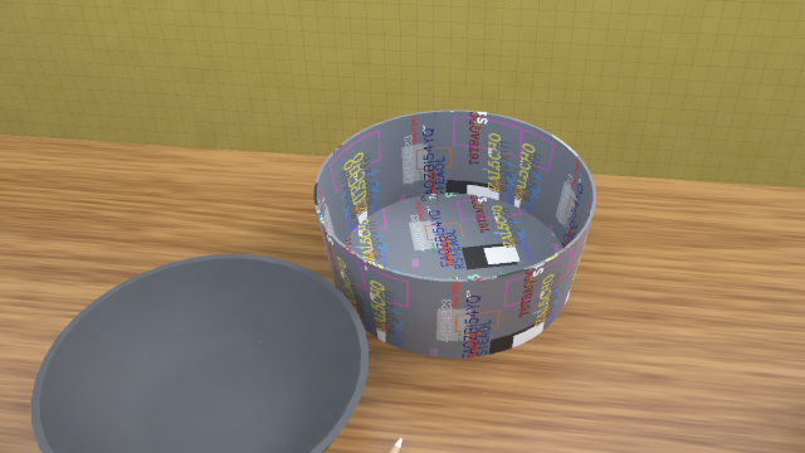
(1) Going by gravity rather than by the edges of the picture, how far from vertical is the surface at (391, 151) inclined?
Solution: 6°
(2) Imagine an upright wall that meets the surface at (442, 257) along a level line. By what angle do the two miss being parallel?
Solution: 90°
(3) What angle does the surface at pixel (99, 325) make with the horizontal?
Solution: 61°
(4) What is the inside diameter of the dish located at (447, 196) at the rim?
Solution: 12 centimetres
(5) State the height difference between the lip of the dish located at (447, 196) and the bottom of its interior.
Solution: 5 centimetres
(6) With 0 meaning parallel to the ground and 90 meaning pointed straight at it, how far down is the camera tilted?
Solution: 40°
